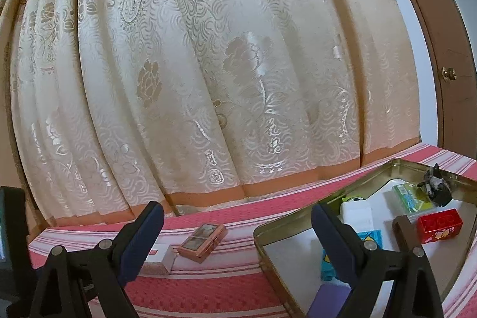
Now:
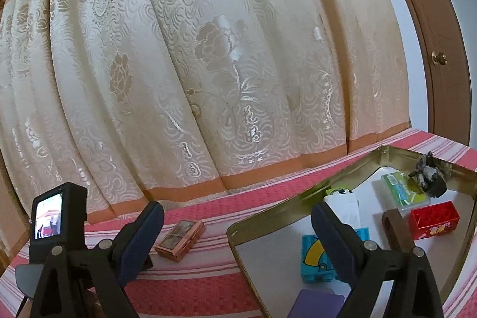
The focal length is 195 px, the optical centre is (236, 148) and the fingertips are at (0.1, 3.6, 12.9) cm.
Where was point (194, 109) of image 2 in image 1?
[220, 119]
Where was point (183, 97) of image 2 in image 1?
[211, 106]
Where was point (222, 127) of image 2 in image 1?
[246, 137]
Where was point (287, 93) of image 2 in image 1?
[307, 107]
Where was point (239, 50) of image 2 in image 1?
[266, 65]
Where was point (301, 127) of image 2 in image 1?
[318, 140]
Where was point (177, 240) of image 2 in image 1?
[200, 242]
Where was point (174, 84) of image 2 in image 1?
[203, 94]
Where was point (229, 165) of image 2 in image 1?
[250, 174]
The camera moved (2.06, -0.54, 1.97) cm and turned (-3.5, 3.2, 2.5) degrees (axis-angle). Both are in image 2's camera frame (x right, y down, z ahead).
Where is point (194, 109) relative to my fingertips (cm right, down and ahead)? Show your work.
Same point in image 1: (220, 119)
Lens distortion: too large to triangulate
Estimated depth: about 32.2 cm
Right of the camera: about -7.2 cm
Down from the camera: about -6.6 cm
Offset = (right, down, depth) - fingertips = (-7.2, -6.6, 32.2) - (0.1, 3.6, 12.9) = (-7.3, -10.2, 19.3) cm
Between the fingers? no
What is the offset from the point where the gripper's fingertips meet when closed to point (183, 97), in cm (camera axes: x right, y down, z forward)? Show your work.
Same point in image 1: (211, 106)
Lens distortion: too large to triangulate
Estimated depth: about 29.5 cm
Right of the camera: about -8.4 cm
Down from the camera: about -8.2 cm
Offset = (right, down, depth) - fingertips = (-8.4, -8.2, 29.5) - (0.1, 3.6, 12.9) = (-8.5, -11.8, 16.6) cm
Between the fingers? no
